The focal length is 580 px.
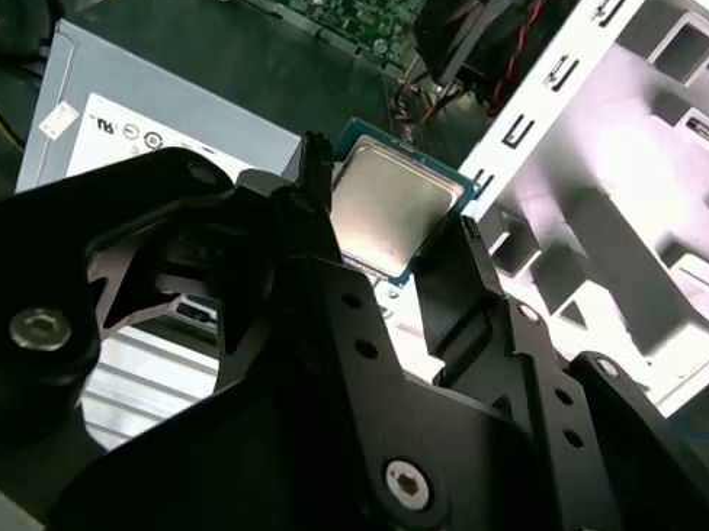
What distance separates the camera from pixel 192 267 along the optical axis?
0.348 feet

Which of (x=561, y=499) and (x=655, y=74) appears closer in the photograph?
(x=561, y=499)

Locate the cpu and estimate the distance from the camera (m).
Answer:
[387, 202], 0.148 m

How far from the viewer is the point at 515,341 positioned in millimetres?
108

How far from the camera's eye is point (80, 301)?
7.0 cm

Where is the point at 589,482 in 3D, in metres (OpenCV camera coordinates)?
(0.031, 0.029, 0.079)

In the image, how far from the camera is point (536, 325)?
0.117 meters

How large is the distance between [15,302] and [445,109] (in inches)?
8.92

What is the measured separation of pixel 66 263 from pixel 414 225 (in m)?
0.095

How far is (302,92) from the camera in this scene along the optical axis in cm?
24.1

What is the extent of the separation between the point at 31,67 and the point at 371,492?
0.364m

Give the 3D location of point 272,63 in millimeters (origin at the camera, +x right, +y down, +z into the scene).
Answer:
(-36, -90, 250)

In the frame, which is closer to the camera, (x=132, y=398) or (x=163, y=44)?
(x=163, y=44)

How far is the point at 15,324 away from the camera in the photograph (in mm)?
64

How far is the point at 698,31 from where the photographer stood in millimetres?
297

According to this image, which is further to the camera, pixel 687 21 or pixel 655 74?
pixel 655 74

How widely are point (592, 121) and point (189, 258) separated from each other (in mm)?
323

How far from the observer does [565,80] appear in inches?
6.93
